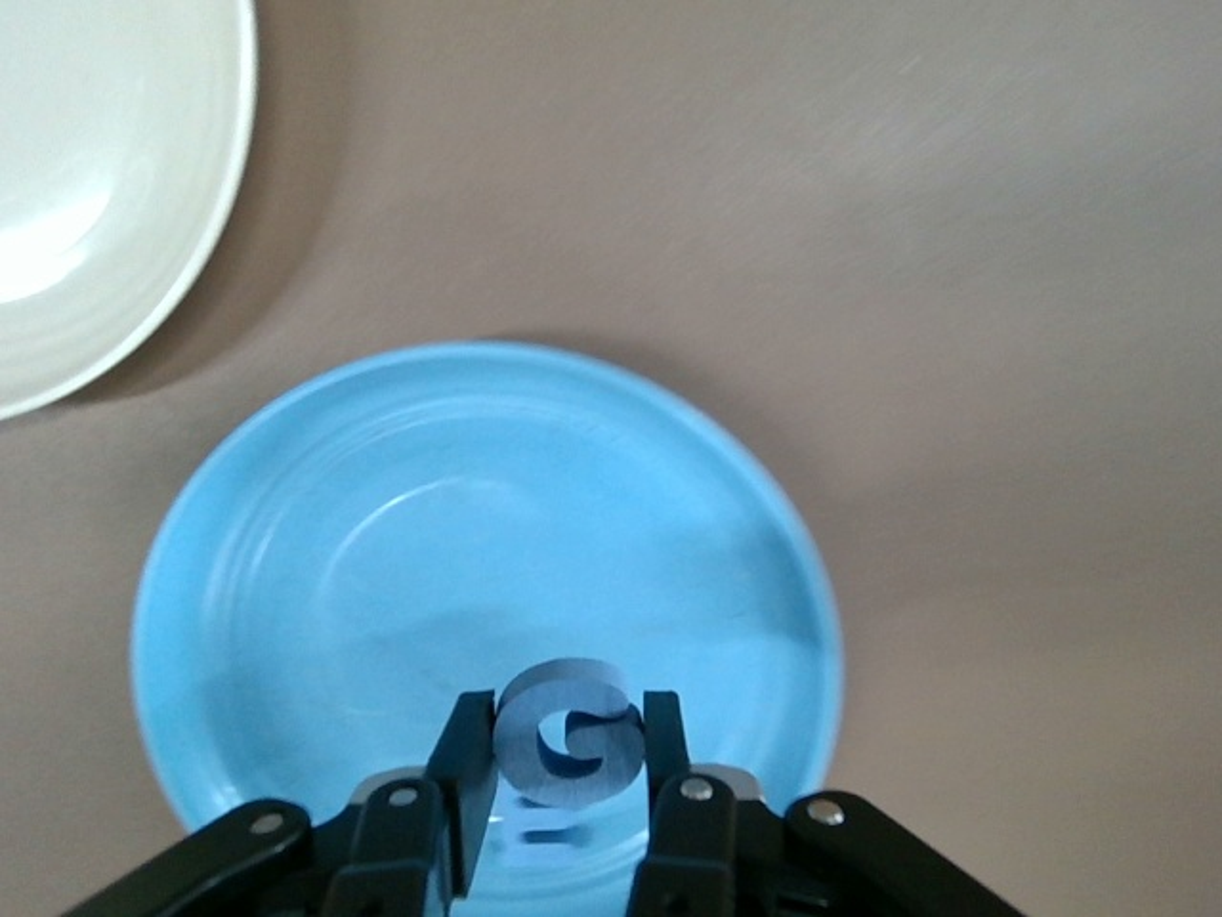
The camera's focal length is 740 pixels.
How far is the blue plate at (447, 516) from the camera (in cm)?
20.0
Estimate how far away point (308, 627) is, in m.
0.224
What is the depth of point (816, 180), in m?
0.203
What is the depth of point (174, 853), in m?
0.101
